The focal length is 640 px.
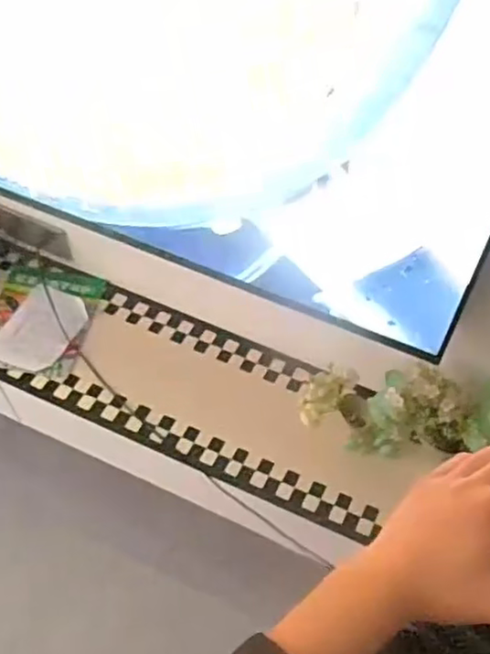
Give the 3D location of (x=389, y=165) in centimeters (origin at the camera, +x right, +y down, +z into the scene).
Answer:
(17.7, -19.0, 81.1)

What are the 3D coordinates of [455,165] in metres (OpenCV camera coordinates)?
(0.244, -0.181, 0.769)

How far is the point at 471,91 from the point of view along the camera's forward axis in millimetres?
703

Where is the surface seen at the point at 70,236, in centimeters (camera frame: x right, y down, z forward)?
(-37.8, -18.7, 147.5)

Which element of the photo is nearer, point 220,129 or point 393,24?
point 393,24

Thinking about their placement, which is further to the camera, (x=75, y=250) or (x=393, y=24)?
(x=75, y=250)

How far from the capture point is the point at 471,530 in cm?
36.6

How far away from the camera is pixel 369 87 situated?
759mm

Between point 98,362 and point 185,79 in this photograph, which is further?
point 98,362

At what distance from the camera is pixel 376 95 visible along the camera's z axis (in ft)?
2.50

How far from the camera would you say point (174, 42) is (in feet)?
2.99

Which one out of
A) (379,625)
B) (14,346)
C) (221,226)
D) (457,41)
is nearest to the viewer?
(379,625)

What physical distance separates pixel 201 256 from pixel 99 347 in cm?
36.8

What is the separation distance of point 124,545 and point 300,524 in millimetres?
696

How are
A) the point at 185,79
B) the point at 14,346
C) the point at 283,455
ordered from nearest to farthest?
the point at 185,79
the point at 283,455
the point at 14,346

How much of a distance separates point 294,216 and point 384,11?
1.009 ft

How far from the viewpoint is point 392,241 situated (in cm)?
88.1

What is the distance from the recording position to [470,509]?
0.37m

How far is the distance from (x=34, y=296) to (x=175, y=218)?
0.50 metres

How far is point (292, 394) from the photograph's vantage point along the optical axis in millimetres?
1310

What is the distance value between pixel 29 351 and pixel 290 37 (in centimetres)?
85.0

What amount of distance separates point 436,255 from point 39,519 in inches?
47.18

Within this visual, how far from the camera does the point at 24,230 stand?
1472mm
